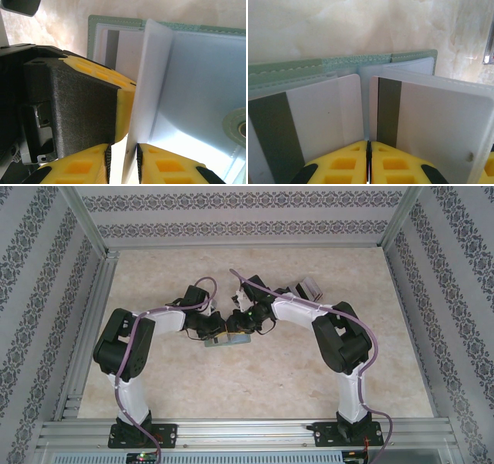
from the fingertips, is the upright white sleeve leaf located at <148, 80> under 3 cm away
Nope
